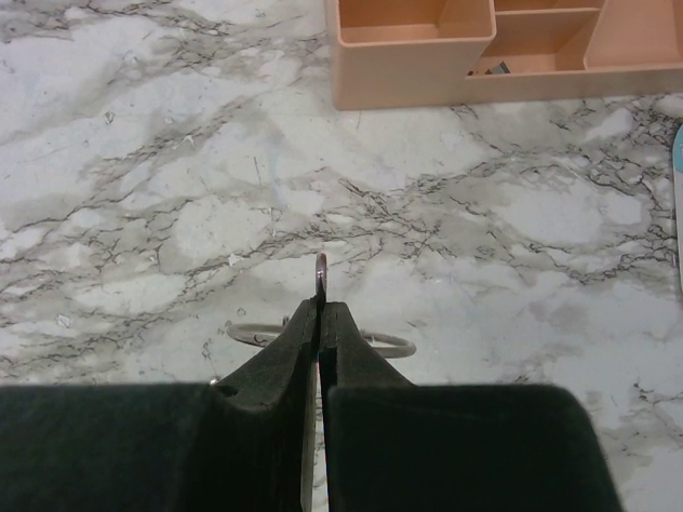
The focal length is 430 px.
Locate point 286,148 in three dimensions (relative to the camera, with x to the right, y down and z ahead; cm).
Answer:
(-3.9, -7.6, 30.2)

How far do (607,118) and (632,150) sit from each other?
0.031 meters

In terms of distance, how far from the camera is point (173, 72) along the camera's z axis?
0.301 m

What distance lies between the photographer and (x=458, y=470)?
0.030 metres

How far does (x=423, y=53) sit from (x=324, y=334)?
0.186 m

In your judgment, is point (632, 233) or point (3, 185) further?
point (632, 233)

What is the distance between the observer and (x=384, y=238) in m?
0.303

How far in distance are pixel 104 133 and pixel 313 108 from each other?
14.8 centimetres

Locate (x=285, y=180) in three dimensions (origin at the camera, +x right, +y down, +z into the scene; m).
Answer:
(-0.039, -0.053, 0.301)

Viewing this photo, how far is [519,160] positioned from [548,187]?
29mm

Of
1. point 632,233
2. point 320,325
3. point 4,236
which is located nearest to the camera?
point 320,325

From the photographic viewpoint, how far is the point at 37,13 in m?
0.298

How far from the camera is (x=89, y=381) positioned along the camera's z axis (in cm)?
28.8

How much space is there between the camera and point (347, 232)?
302 millimetres

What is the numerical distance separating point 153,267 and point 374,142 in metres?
0.178

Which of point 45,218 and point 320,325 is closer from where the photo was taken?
point 320,325

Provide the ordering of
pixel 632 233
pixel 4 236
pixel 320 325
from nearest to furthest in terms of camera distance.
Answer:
pixel 320 325 → pixel 4 236 → pixel 632 233

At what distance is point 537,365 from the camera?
0.304 m

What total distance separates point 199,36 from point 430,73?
169 millimetres

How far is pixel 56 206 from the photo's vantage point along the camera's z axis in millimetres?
292

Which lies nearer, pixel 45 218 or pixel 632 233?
pixel 45 218

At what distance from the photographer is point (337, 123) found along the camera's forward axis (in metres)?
0.305

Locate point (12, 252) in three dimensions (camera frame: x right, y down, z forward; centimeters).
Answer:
(-22.6, -0.3, 28.9)
